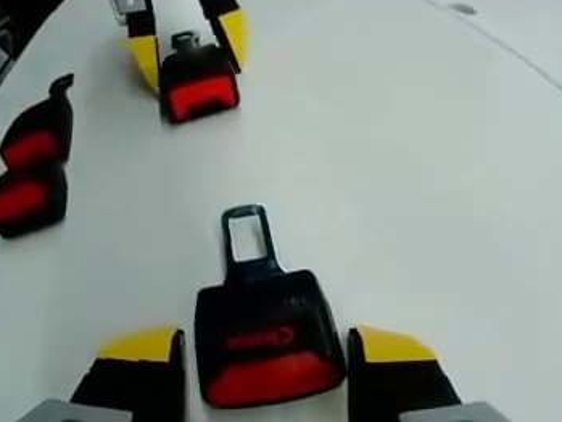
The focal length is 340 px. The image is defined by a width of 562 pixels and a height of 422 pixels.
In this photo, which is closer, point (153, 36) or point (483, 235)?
point (483, 235)

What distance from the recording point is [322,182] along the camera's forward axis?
18.3 cm

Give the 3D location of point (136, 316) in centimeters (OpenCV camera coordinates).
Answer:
(-6.5, 5.0, 14.1)

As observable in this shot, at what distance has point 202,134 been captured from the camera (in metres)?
0.21

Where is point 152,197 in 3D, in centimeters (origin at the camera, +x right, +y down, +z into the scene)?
(-7.3, -0.7, 18.5)

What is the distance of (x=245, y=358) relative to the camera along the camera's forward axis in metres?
0.10

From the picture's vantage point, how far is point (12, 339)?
130 millimetres

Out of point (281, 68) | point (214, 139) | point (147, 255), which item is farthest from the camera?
point (281, 68)

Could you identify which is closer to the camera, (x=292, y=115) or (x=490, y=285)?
(x=490, y=285)

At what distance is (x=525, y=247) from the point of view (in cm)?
14.7

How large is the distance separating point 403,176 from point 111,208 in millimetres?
167

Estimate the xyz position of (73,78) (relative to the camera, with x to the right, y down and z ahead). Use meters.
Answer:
(-0.216, -0.137, 0.289)

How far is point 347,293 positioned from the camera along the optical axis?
144 millimetres

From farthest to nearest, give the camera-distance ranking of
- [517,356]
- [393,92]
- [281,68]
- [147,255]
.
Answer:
[281,68]
[393,92]
[147,255]
[517,356]

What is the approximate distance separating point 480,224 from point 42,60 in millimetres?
516

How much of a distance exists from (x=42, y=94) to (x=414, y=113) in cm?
35.9

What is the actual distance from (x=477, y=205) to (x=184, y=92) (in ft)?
0.63

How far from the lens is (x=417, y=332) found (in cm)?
13.0

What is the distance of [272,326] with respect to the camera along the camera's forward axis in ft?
0.37

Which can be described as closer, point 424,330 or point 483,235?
point 424,330

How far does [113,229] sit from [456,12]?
450 millimetres

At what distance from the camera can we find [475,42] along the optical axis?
11.26 inches

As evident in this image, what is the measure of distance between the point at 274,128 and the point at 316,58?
0.10m
